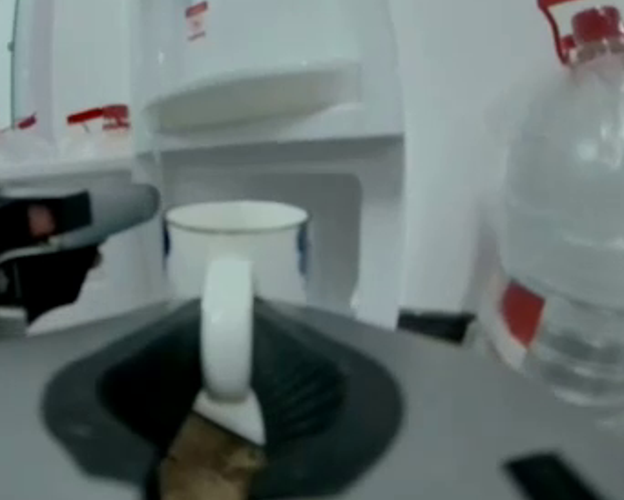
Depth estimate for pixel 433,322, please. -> About 512 mm.
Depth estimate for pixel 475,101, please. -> About 358 mm.
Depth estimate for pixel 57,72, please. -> About 370 mm.
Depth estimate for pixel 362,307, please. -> About 284 mm.
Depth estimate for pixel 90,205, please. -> About 107 mm.
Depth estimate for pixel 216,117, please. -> About 205 mm.
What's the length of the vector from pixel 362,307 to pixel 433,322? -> About 292 mm.
